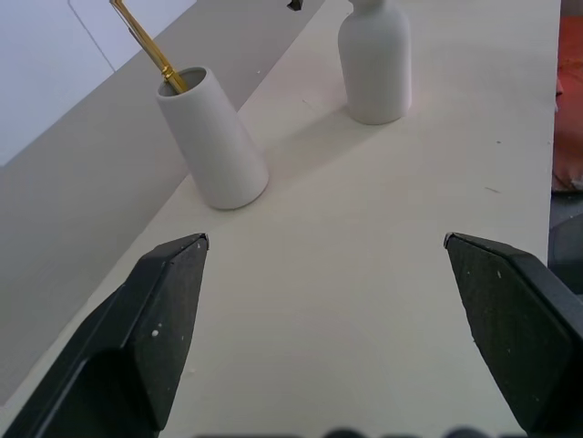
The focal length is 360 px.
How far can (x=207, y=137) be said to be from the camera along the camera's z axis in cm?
33.1

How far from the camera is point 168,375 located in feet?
0.233

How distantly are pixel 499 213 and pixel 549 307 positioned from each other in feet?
0.932

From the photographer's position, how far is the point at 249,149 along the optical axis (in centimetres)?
37.1

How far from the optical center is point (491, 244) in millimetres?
85

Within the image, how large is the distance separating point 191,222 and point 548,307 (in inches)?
14.84

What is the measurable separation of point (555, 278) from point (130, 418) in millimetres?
85

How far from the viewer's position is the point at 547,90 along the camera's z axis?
1.268ft

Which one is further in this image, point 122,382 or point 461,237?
point 461,237

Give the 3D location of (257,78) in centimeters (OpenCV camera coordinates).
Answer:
(-5.3, -22.7, 57.2)

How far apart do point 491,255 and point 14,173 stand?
0.726 metres

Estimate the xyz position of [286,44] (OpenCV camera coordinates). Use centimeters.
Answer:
(-0.8, -30.7, 62.0)

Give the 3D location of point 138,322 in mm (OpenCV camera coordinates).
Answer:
(-26, 17, 61)

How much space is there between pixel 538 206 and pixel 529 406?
294 millimetres

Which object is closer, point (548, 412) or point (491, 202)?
point (548, 412)

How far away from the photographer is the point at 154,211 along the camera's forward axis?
0.434m

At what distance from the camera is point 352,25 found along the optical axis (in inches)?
13.84

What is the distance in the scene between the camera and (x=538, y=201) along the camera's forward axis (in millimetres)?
309

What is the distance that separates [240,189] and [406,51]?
227 mm

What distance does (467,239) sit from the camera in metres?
0.089

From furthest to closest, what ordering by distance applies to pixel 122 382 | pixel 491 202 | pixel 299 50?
pixel 299 50
pixel 491 202
pixel 122 382

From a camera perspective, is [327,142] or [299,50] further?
[299,50]

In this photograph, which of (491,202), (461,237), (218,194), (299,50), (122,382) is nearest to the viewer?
(122,382)
